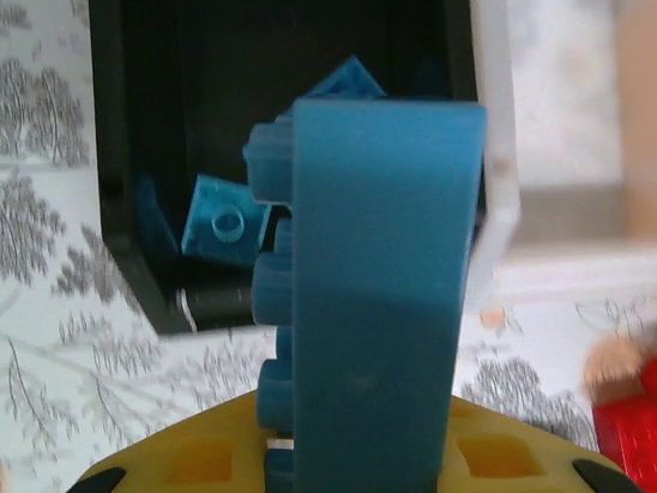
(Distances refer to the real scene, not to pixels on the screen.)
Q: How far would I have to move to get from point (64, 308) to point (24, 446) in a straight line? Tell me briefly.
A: Around 65 millimetres.
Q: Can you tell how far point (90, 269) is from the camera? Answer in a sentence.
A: Its depth is about 216 millimetres.
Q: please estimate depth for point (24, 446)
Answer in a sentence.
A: Point (24, 446) sits about 215 millimetres away.
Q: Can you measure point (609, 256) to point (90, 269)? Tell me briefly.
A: Around 228 millimetres.
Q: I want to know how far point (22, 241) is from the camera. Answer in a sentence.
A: The depth is 213 millimetres.
